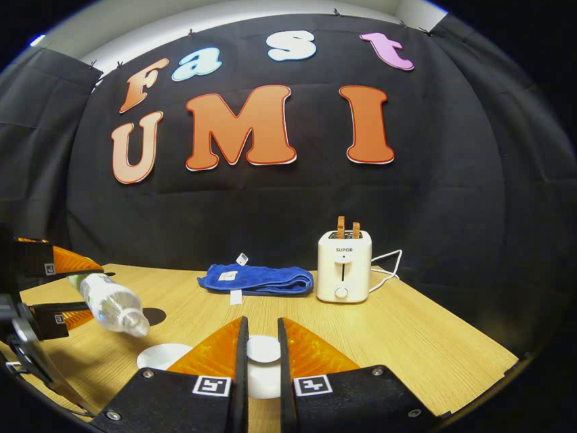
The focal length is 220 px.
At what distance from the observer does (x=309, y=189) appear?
59.8 centimetres

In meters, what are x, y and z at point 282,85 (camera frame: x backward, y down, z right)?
(-0.568, -0.471, -0.004)

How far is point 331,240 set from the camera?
1.469 ft

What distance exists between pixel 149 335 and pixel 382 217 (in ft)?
2.113

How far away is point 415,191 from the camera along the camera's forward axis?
1.785ft

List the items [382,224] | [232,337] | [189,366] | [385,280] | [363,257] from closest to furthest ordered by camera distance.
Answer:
[189,366], [232,337], [363,257], [385,280], [382,224]

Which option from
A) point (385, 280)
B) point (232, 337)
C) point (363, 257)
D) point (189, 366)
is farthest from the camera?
point (385, 280)

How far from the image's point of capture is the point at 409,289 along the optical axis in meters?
0.439

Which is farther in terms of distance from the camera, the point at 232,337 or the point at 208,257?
the point at 208,257

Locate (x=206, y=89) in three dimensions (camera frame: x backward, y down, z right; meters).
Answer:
(-0.596, -0.509, -0.265)

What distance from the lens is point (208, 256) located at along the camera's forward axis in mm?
650

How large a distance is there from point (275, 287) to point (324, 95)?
62.2 cm

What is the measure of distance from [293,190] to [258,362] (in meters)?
0.539

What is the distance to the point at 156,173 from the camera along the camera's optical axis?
0.616 metres

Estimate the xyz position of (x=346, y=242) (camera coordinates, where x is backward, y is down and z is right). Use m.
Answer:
(-0.413, 0.058, 0.115)

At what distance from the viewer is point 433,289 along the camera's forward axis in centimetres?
54.7

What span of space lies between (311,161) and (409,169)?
0.945 ft

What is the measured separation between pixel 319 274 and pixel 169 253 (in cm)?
51.5

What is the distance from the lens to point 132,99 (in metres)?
0.636

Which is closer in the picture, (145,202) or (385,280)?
(385,280)

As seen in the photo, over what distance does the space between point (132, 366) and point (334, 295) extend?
40.2 cm

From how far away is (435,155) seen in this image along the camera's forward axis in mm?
519

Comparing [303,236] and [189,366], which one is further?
[303,236]
